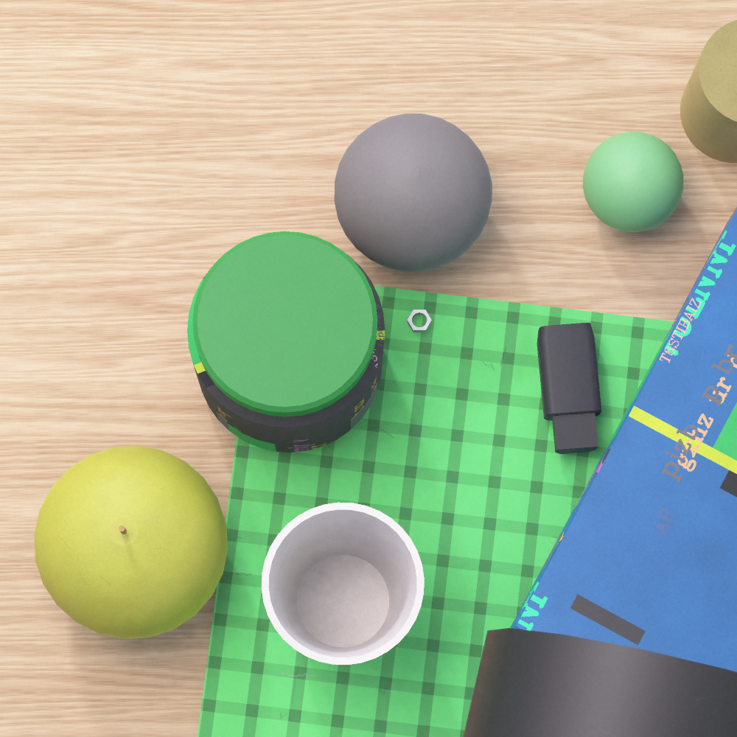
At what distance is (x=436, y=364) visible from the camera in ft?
3.724

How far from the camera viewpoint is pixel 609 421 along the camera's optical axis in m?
1.131

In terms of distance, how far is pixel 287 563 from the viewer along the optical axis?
3.505 ft

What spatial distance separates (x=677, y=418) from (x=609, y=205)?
0.107 m

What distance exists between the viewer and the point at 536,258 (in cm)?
114.7

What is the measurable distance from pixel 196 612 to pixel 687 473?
0.220 m

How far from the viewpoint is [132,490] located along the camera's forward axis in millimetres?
1050

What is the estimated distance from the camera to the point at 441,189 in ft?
3.550

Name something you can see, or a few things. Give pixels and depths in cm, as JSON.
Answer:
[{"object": "plug", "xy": [570, 385], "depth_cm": 111.7}, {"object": "nut", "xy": [416, 313], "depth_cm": 113.4}]

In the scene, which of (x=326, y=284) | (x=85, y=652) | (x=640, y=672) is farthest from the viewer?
(x=85, y=652)

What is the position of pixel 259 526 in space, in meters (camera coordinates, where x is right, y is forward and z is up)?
(-0.049, 1.121, -0.071)

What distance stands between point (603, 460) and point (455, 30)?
22.8 centimetres

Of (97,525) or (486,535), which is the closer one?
(97,525)

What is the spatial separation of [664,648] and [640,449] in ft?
0.281

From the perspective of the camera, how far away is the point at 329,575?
1.113m

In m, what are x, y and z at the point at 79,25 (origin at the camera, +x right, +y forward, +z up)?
(-0.135, 1.165, 0.160)

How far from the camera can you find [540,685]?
1.544 feet

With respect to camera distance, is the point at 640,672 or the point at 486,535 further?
the point at 486,535
